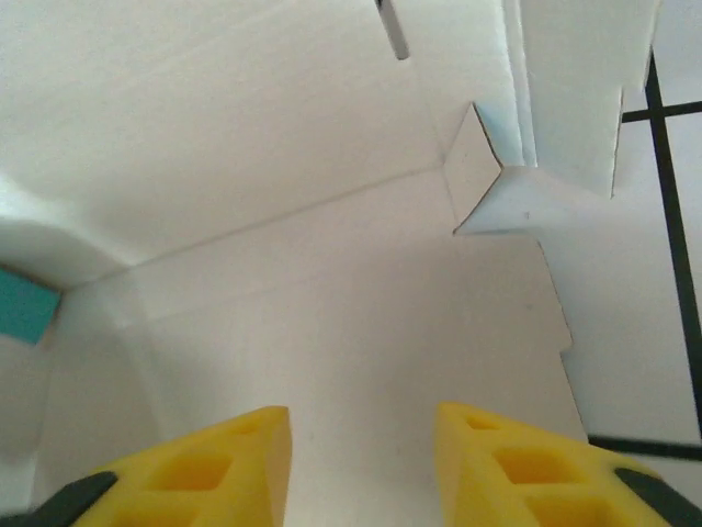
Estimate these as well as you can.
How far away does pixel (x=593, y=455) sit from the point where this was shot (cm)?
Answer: 6.6cm
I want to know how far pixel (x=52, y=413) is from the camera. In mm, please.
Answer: 190mm
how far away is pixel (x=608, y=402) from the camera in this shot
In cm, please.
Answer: 11.5cm
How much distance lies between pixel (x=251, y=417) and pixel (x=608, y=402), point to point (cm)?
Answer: 9.4cm
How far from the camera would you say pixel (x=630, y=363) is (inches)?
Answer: 4.6in
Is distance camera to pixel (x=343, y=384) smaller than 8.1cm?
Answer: No
